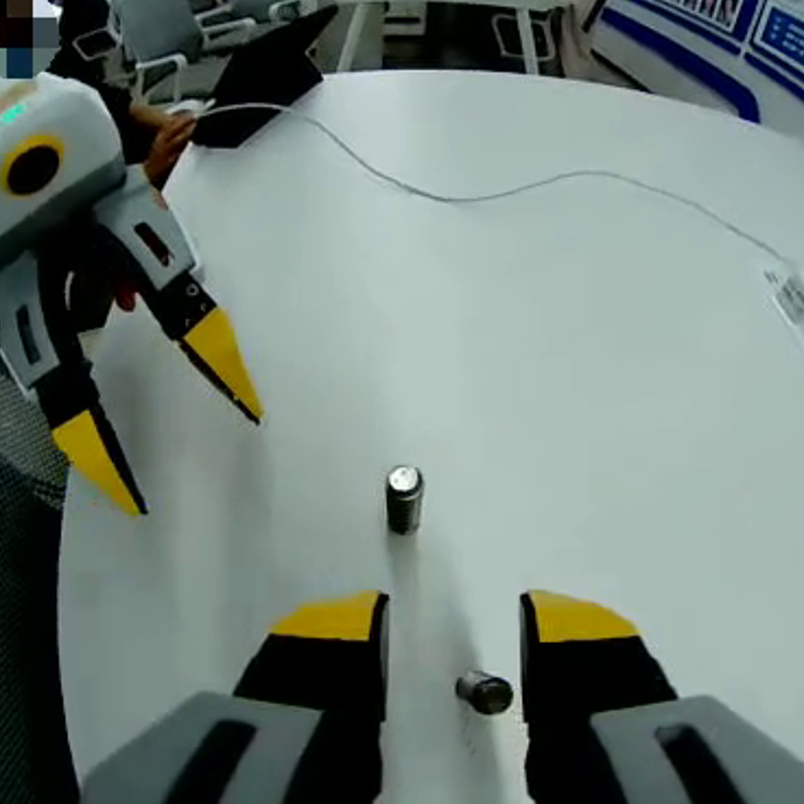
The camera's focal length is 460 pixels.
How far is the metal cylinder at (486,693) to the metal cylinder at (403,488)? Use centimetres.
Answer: It's about 8.5 centimeters.
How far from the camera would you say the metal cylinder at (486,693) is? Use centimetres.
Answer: I'd estimate 13.3 centimeters.
